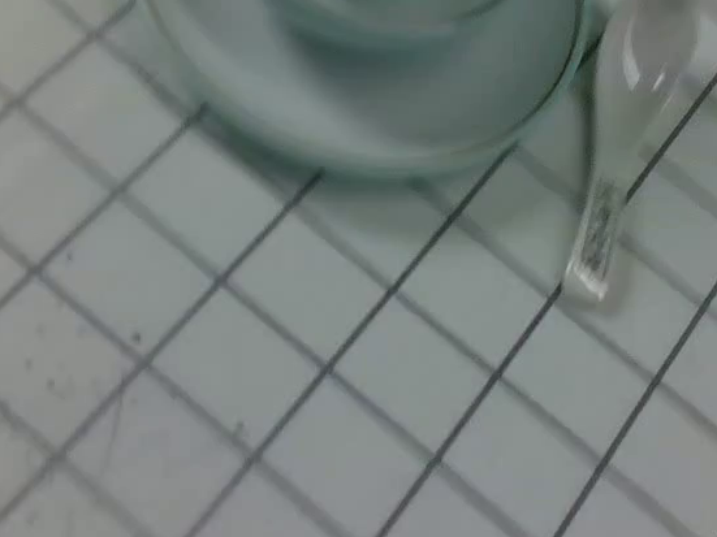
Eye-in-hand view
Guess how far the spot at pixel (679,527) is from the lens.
0.414 m
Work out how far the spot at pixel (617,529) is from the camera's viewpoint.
0.408 m
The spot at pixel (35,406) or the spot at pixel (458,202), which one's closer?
the spot at pixel (35,406)
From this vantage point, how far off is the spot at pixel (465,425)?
0.410 m
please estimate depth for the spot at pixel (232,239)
0.417 m
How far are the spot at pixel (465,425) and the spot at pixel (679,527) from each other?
0.084 m
